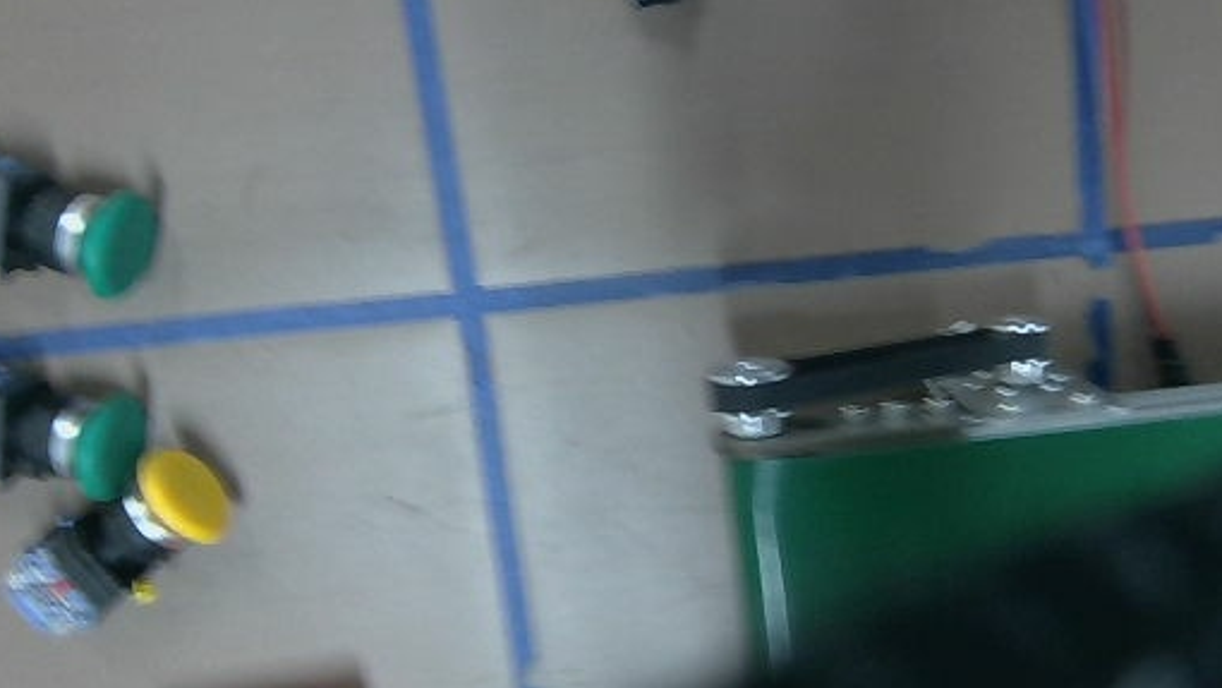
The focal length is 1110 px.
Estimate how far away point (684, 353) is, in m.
0.400
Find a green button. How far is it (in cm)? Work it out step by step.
Position in the image: (121, 228)
Opposite edges: (100, 296), (134, 194)
Apparent size = sqrt((134 - 100)^2 + (296 - 194)^2) = 108 px
Real size ≈ 3.6 cm
Depth = focal length * real size / apparent size = 1110 * 3.6 / 108 = 37.0 cm
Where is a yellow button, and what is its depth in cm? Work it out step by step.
Position in the image: (185, 495)
Opposite edges: (146, 457), (226, 536)
Apparent size = sqrt((226 - 146)^2 + (536 - 457)^2) = 112 px
Real size ≈ 4.0 cm
Depth = focal length * real size / apparent size = 1110 * 4.0 / 112 = 39.6 cm
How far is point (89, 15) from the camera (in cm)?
37.0
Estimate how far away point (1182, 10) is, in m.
0.376
